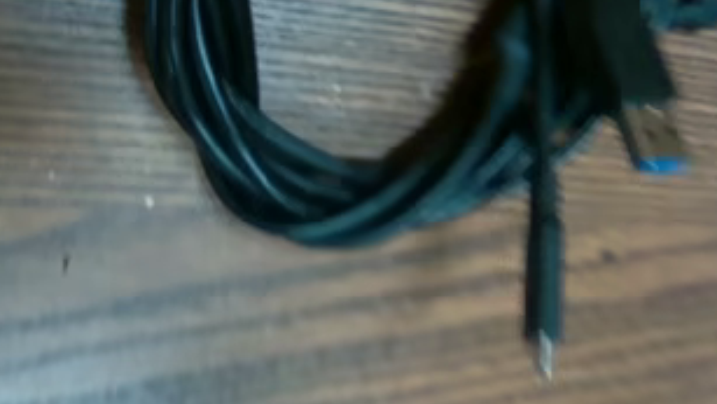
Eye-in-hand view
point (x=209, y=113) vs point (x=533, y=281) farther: Point (x=533, y=281).
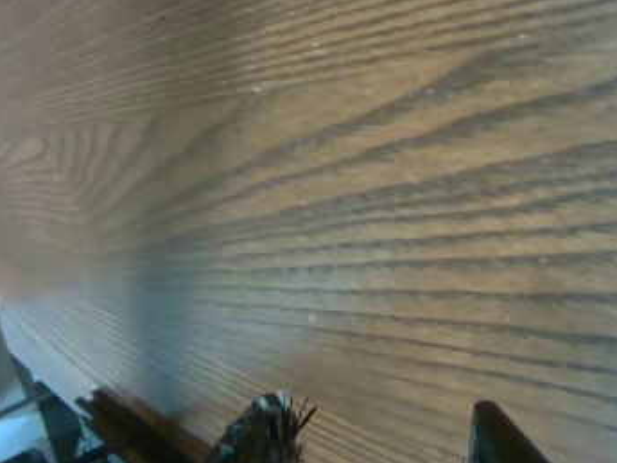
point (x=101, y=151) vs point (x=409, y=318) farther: Point (x=101, y=151).
